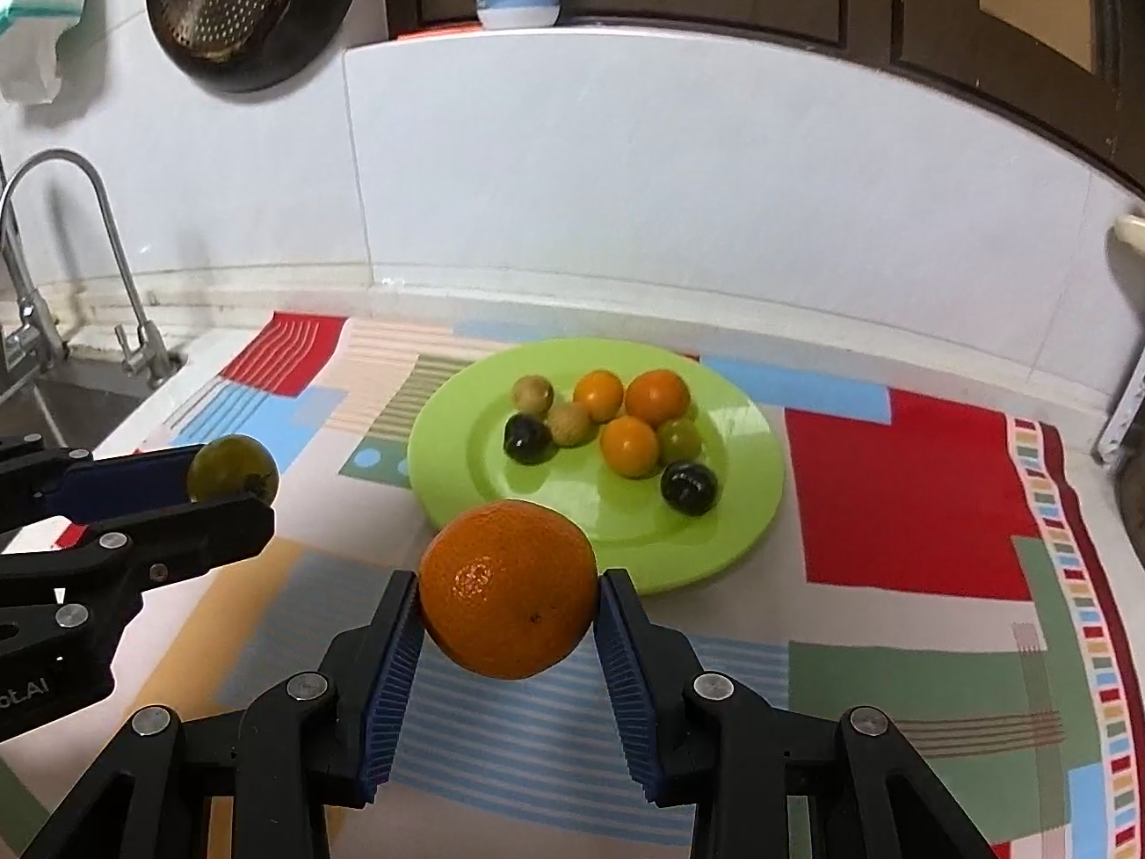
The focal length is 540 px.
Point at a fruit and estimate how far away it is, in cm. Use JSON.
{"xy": [508, 581], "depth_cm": 10.4}
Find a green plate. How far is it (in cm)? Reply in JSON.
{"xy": [459, 466], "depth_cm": 31.0}
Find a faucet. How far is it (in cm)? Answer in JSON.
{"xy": [151, 355], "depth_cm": 44.6}
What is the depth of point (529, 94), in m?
0.316
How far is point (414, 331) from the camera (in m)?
0.427
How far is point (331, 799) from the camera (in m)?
0.064
